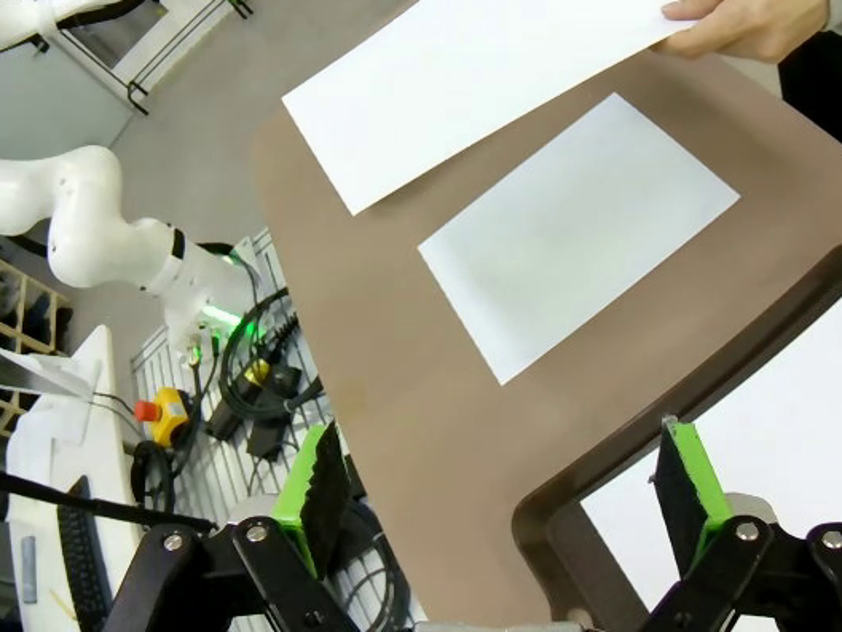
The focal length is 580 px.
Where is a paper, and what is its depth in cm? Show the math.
Pixel: (568, 232)
Edge pixels: (459, 317), (678, 144)
Apparent size = sqrt((678 - 459)^2 + (317 - 144)^2) = 279 px
Actual size ≈ 29.5 cm
Distance = focal length * actual size / apparent size = 580 * 29.5 / 279 = 61.3 cm
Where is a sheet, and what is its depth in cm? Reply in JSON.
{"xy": [841, 433], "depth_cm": 38.8}
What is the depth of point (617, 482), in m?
0.451
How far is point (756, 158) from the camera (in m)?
0.534
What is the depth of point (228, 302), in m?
0.899
